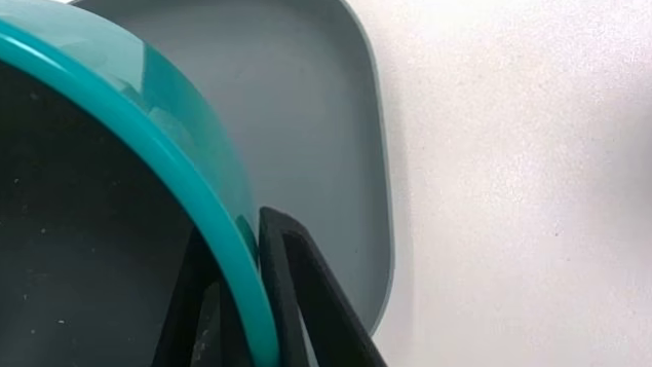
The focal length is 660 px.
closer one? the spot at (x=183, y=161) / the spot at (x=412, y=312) The spot at (x=183, y=161).
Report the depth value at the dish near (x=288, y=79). 22.2 cm.
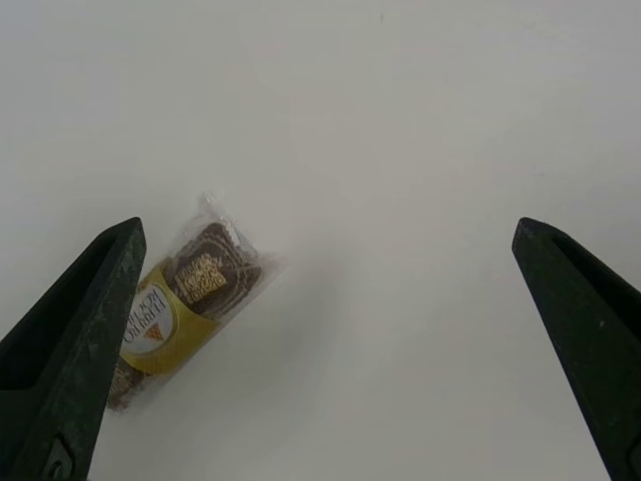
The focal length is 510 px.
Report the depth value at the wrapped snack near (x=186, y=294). 24.5 cm.
